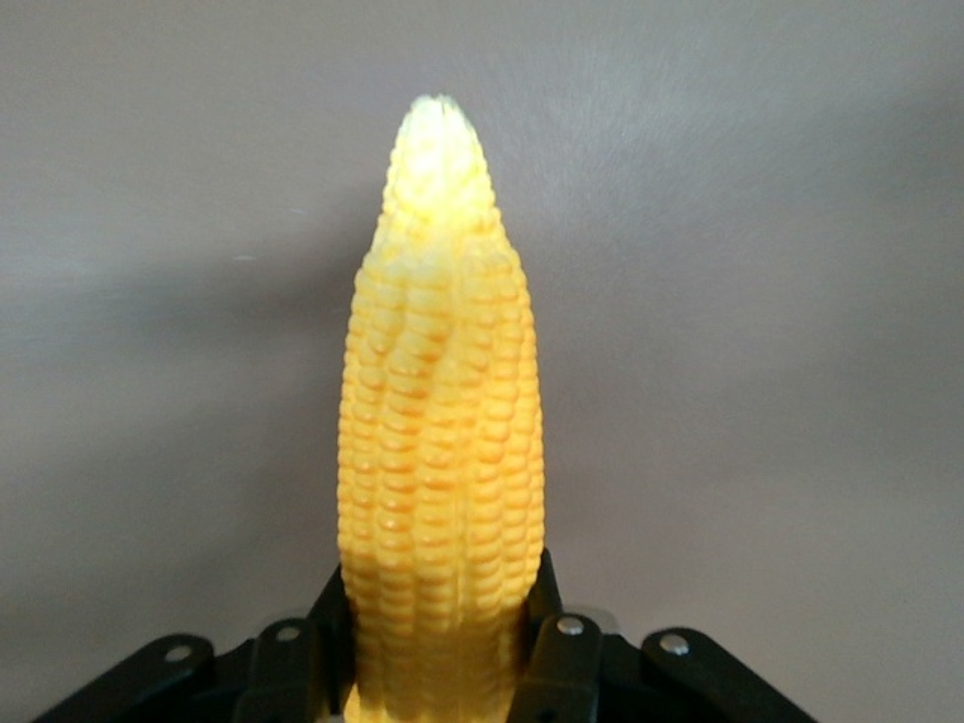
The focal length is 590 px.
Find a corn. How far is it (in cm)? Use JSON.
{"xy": [440, 417], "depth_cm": 11.1}
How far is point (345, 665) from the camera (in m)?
0.129
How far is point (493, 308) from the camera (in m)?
0.111
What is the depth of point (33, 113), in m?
0.178
